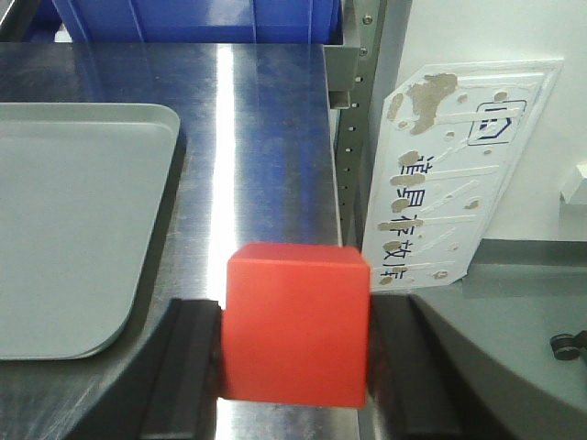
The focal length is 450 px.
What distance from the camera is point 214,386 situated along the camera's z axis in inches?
3.80

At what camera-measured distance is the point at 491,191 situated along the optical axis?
995mm

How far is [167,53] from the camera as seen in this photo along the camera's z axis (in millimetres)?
518

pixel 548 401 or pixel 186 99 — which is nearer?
pixel 548 401

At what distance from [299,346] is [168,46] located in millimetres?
498

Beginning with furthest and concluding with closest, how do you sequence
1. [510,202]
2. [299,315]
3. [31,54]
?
[510,202] > [31,54] > [299,315]

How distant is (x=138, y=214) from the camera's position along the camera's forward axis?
1.157 ft

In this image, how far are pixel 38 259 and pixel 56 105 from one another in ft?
0.529

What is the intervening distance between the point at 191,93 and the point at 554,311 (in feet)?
3.688

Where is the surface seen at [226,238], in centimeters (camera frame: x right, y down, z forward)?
(-4.9, 2.6, 34.0)

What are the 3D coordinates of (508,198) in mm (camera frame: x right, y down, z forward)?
(498, -12, 1049)

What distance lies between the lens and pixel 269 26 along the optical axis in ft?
1.757

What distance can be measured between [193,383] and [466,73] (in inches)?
32.28

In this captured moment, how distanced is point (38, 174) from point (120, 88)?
13.7cm

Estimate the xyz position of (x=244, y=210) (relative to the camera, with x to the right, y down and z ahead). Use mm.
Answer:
(-38, 5, 359)

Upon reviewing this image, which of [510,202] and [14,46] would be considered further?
[510,202]

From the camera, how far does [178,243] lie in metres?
0.336

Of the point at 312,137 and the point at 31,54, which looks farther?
the point at 31,54

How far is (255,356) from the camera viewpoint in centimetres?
10.4

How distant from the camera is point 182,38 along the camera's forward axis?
1.796ft

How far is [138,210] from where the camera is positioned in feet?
1.163

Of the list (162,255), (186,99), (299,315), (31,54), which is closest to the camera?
(299,315)

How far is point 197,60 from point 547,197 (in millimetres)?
894
